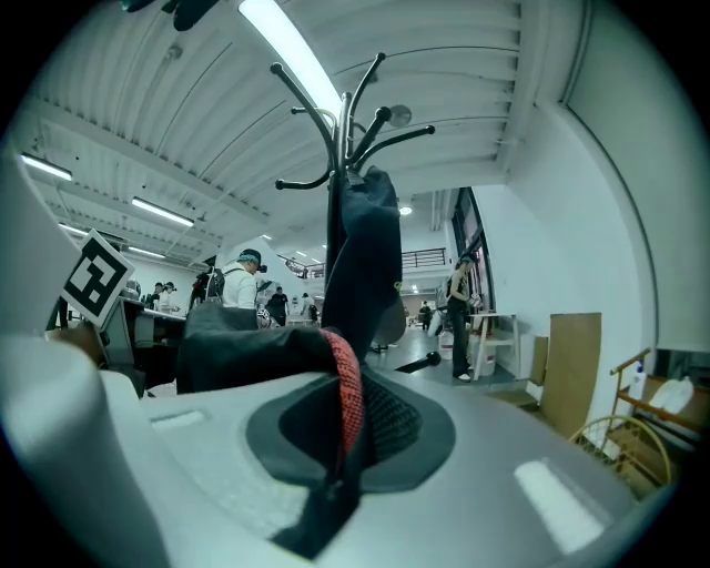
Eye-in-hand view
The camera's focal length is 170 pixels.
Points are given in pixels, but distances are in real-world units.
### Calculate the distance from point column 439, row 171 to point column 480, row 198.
124.0 cm

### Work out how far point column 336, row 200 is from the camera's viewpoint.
23.4 cm

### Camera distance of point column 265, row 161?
165.7 cm

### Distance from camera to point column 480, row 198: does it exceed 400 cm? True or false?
false

